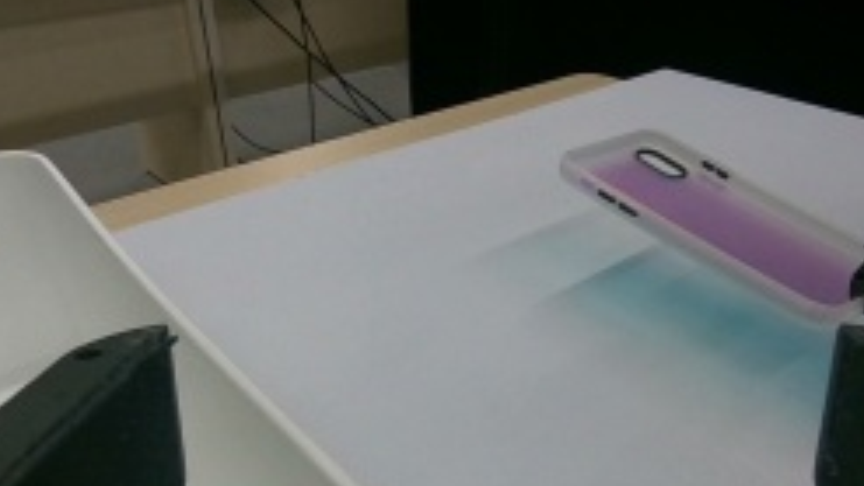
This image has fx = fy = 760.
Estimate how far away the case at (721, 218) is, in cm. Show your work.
Real size ~ 13.4 cm
Edges: (590, 145), (849, 290)
Size in the image = sqrt((849 - 590)**2 + (290 - 145)**2) = 297 px
Depth = focal length * real size / size in the image = 760 * 13.4 / 297 = 34.3 cm
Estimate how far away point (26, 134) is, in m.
1.484
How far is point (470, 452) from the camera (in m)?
0.289
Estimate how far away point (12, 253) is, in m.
0.310
